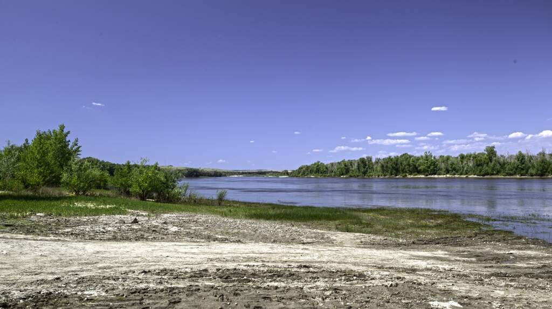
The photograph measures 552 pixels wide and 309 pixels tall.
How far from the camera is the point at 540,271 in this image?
38.0 feet

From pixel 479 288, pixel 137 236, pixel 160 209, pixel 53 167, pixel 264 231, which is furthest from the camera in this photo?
pixel 53 167

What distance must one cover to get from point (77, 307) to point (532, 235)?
25741 millimetres

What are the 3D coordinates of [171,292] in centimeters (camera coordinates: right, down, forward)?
(-238, 313, 800)

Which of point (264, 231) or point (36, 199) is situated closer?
point (264, 231)

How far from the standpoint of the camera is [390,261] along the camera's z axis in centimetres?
1247

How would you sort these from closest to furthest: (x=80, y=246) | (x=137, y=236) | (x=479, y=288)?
(x=479, y=288) → (x=80, y=246) → (x=137, y=236)

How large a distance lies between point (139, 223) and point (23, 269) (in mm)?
11238

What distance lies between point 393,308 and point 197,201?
137 feet

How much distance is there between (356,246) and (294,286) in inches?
362

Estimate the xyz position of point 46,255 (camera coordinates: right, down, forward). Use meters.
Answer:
(-7.09, 3.12, 10.86)

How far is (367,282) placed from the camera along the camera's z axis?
9.26 metres

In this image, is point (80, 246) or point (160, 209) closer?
point (80, 246)

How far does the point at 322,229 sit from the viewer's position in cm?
2384

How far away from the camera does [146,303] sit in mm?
7289

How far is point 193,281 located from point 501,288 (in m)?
8.00

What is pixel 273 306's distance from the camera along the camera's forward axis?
24.0 feet

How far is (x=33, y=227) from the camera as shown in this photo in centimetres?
1645

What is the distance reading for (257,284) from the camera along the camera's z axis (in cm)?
885

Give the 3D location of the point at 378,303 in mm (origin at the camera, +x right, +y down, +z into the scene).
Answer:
(2241, 3241, 7684)

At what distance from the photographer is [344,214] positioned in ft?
111

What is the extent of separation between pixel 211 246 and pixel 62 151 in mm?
58821

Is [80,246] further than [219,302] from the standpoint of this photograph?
Yes
